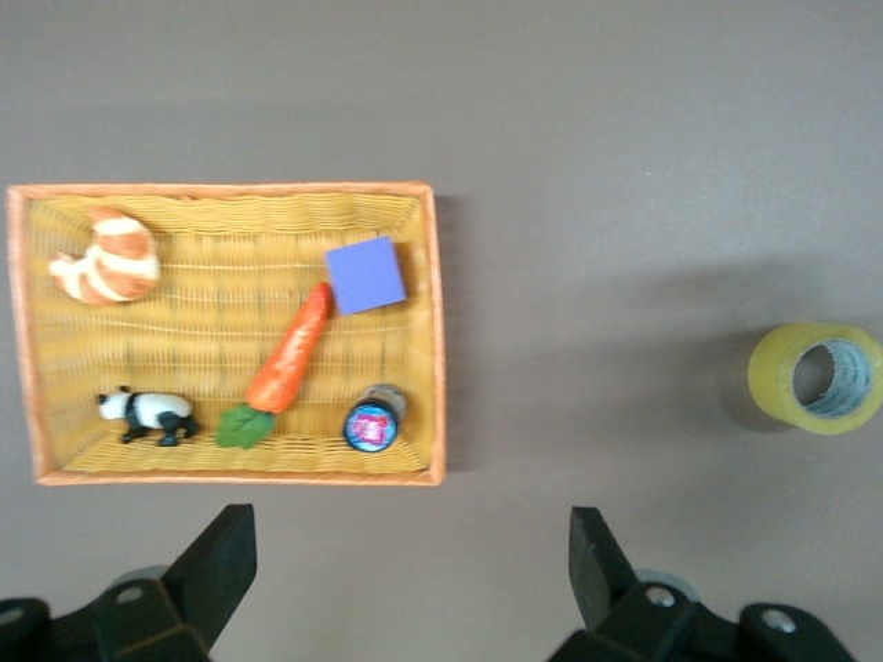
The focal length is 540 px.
### If the left and right halves of the photo were swapped, would the tape end up in the left half?
yes

### Would tapping the tape from the left move it closer to the middle of the image?
no

